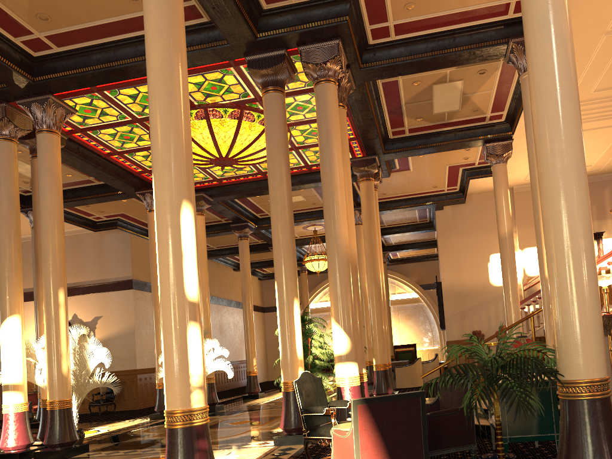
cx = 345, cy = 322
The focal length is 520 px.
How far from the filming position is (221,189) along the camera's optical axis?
14.4 m

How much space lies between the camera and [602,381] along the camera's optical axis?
3.79 metres

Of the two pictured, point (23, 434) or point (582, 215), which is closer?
point (582, 215)

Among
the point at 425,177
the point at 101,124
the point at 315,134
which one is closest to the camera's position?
the point at 101,124

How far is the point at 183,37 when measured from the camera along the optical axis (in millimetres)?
4639

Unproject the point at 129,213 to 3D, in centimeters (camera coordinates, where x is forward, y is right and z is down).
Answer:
(1623, -684, -340)

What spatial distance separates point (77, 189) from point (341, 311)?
32.3ft

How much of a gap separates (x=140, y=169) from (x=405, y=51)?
741cm

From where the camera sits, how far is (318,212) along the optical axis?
17814 millimetres

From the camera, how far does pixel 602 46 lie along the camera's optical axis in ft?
30.6

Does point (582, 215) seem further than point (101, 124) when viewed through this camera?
No

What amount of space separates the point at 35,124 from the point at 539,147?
8.32 meters

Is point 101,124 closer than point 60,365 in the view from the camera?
No

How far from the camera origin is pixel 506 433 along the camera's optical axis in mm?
4861

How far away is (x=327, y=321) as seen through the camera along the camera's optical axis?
98.4 feet

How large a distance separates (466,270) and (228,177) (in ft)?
28.3

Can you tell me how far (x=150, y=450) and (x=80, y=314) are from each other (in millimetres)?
11457

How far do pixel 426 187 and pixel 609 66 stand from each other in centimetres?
683

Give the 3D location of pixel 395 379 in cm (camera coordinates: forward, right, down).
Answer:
(1591, 153, 177)

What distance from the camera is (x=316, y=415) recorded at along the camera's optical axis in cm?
614

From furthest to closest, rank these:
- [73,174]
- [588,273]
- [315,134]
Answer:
[73,174]
[315,134]
[588,273]

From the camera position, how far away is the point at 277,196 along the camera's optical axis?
25.7ft

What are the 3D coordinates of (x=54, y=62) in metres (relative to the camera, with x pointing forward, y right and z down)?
(8.00, -4.56, -4.00)
